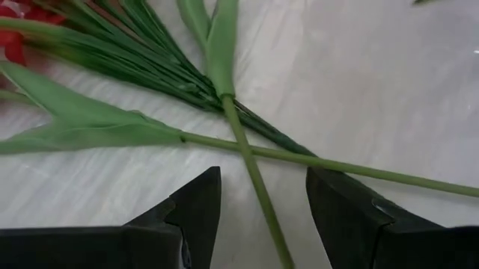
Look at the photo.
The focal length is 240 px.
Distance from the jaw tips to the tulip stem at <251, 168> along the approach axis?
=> 0.7 cm.
